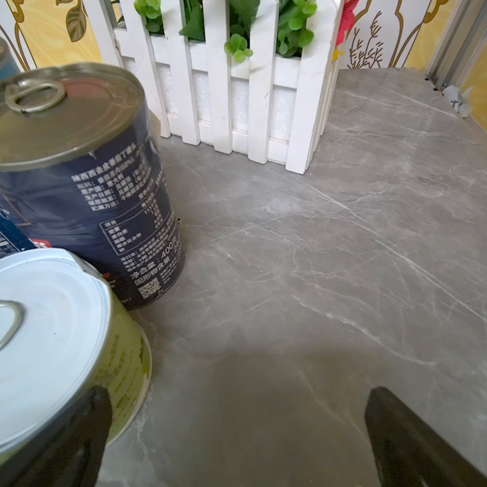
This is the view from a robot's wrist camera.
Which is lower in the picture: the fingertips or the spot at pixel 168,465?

The spot at pixel 168,465 is lower in the picture.

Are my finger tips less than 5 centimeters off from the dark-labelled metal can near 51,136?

No

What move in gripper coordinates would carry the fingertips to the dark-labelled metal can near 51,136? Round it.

Move 7 centimeters left, 8 centimeters up and 5 centimeters forward.

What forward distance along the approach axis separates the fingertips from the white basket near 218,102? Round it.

Around 20 centimeters forward.

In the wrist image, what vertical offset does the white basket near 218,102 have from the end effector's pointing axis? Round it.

Move 9 centimeters up.

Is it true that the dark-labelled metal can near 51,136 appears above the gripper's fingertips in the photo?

Yes.

